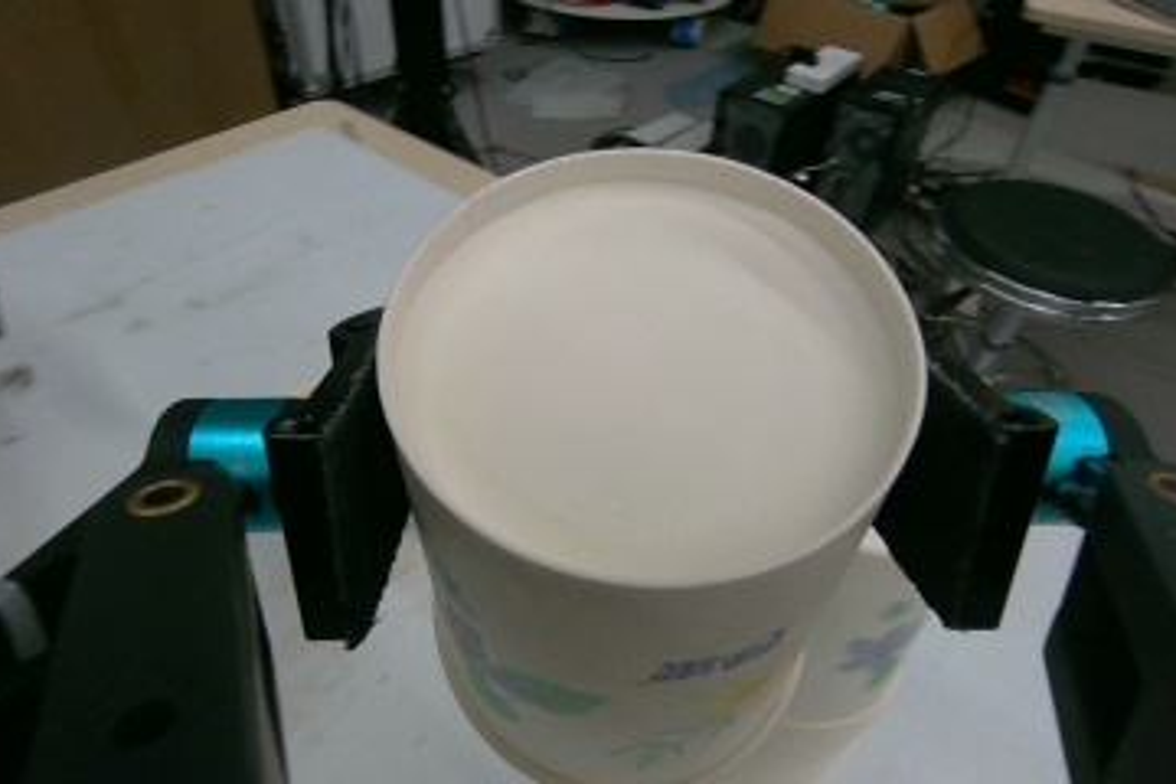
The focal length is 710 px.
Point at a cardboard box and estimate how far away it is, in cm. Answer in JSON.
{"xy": [926, 34], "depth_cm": 223.0}
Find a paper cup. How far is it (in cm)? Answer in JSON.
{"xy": [651, 347], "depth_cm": 8.6}
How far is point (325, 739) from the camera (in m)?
0.288
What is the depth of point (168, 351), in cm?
45.0
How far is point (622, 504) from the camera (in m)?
0.074
